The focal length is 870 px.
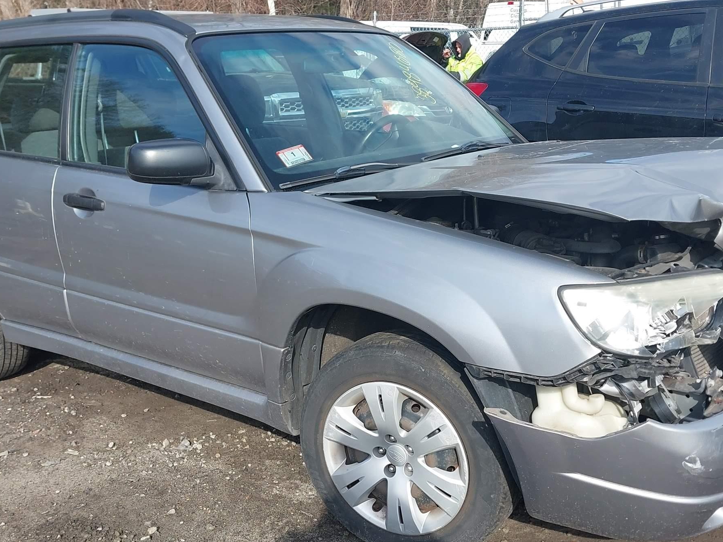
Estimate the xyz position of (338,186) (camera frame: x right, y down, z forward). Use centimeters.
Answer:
(-8, -30, 316)

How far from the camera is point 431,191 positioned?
9.28ft

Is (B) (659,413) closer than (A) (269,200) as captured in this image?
Yes

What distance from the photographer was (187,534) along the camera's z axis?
324 cm

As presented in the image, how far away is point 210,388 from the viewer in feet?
11.5

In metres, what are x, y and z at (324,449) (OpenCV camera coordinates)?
(-0.13, 0.64, 3.08)

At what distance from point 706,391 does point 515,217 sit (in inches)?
35.8

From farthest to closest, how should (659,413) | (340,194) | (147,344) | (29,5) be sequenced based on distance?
(29,5)
(147,344)
(340,194)
(659,413)

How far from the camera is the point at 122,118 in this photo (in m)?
3.70

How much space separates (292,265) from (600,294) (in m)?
1.08

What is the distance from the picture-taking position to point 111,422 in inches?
169

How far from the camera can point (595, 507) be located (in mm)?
2532

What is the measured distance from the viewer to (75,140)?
12.6 feet

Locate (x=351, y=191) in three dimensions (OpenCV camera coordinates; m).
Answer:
(-0.03, -0.28, 3.04)

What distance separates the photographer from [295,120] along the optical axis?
347 cm

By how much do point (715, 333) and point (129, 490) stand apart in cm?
237

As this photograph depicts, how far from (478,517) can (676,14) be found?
15.2ft

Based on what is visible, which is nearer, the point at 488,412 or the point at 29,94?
the point at 488,412

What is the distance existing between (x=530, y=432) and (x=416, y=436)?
0.44 metres

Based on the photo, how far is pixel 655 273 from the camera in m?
2.71

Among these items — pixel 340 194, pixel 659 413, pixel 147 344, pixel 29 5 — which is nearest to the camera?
pixel 659 413

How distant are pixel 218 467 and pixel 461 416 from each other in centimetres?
147

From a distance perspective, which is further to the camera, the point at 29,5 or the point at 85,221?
the point at 29,5
